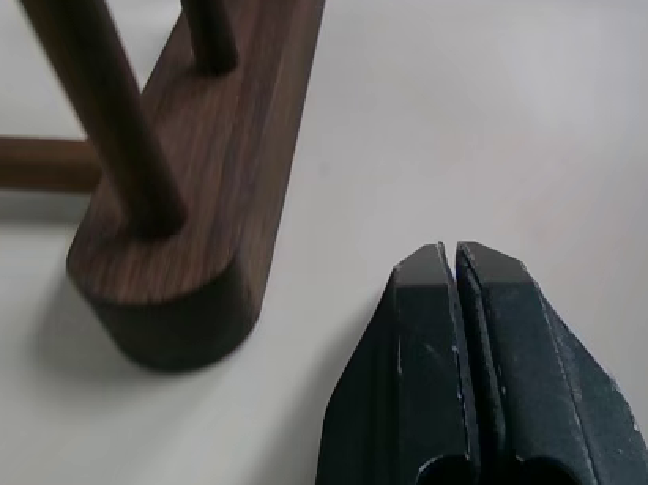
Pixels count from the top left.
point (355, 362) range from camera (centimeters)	7.2
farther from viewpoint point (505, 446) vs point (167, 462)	point (167, 462)
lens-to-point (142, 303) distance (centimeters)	8.4
